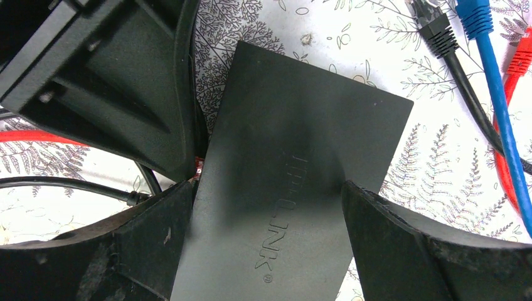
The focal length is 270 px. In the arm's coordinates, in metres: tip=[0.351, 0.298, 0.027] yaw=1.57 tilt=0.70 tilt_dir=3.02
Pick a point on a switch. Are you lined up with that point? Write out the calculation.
Switch: pixel (295, 169)
Going straight down, the gripper lands at: (267, 186)
Error right in the picture ≈ 0.015 m
Error up in the picture ≈ 0.010 m
Picture right, in the arm's axes = (cos(yaw), sin(yaw)) = (cos(1.57), sin(1.57)) = (0.001, 1.000)
Picture up, in the arm's axes = (-sin(yaw), cos(yaw)) = (-1.000, 0.001)
Move = error right × picture right + error up × picture up = 0.015 × (0.001, 1.000) + 0.010 × (-1.000, 0.001) = (-0.010, 0.015) m
Target = tip + move = (0.351, 0.298) + (-0.010, 0.015) = (0.341, 0.313) m
Distance to move = √((-0.010)² + 0.015²) = 0.018 m
Lined up (within 0.02 m)? 0.018 < 0.02, so yes
